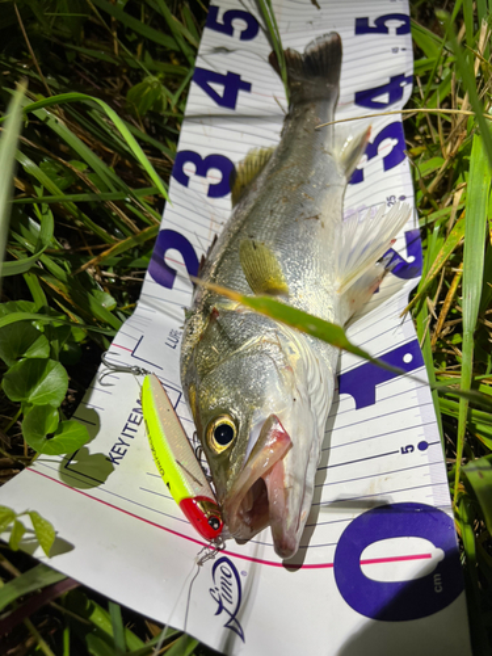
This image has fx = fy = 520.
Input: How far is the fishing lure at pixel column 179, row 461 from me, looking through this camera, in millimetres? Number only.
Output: 298
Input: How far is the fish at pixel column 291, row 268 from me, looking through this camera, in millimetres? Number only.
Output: 346
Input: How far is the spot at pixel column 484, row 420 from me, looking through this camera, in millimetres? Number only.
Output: 302
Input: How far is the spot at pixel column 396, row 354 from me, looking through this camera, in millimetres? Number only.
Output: 334
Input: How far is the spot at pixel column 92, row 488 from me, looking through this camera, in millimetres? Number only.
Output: 289
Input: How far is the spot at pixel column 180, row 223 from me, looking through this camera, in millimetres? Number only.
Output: 415
